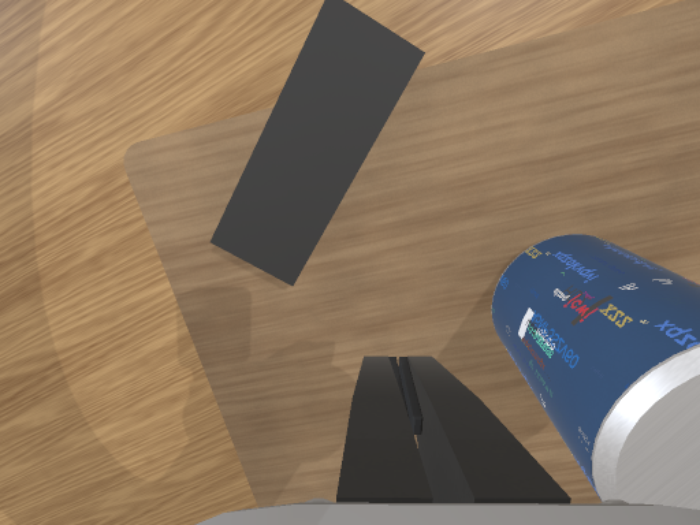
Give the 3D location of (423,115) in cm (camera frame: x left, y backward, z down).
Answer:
(-3.4, -19.1, -6.8)

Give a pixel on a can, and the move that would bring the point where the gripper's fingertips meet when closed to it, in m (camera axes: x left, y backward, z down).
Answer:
(610, 362), offset (-0.063, -0.007, 0.001)

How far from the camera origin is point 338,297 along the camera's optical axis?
221 millimetres

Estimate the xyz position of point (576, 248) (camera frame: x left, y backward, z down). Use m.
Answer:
(-0.100, -0.183, -0.006)

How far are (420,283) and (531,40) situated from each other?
4.77 inches

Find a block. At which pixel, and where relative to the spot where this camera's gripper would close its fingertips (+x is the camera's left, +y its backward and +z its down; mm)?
[316, 140], offset (27, -56, -79)

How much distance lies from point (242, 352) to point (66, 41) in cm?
17.1

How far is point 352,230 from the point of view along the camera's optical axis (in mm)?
210

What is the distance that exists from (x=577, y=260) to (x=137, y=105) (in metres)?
0.209

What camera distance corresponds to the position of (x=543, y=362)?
153mm

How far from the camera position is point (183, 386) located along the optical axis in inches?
9.57

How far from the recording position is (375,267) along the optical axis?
215mm

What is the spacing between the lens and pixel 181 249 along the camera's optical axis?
21.6 cm

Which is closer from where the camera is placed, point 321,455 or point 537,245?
point 537,245

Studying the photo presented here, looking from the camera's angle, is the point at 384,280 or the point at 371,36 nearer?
the point at 371,36

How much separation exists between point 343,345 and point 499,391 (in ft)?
0.305

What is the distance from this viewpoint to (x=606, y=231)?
205mm

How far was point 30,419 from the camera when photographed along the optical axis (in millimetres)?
255

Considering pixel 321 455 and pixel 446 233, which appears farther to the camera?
pixel 321 455
